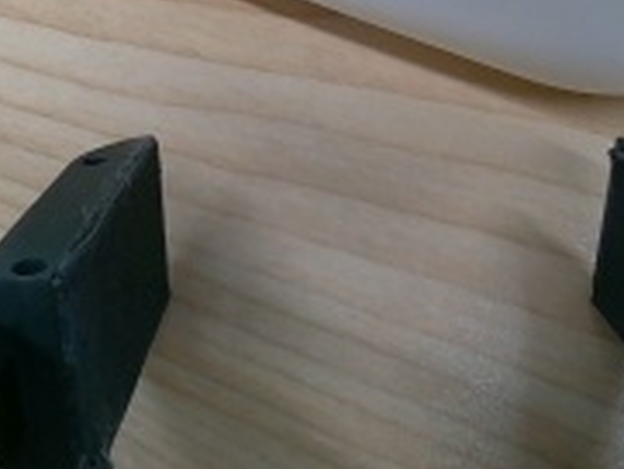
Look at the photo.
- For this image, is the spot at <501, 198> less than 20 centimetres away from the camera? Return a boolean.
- true
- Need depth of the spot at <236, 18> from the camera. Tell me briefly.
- 12.6 centimetres, roughly.
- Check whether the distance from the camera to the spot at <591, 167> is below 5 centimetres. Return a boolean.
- false
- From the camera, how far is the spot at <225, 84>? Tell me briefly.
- It's roughly 12.1 centimetres from the lens.
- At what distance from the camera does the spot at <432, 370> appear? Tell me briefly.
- About 10.2 centimetres from the camera.
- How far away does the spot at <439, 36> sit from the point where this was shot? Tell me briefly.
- It's roughly 10.8 centimetres from the lens.
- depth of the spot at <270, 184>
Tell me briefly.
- 11.3 centimetres or so.
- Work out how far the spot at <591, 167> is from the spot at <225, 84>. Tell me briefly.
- I get 5.9 centimetres.
